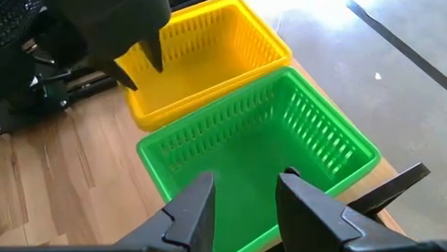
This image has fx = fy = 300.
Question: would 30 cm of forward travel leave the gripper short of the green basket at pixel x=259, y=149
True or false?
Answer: False.

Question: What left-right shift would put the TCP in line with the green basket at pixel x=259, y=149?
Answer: 2.9 cm to the right.

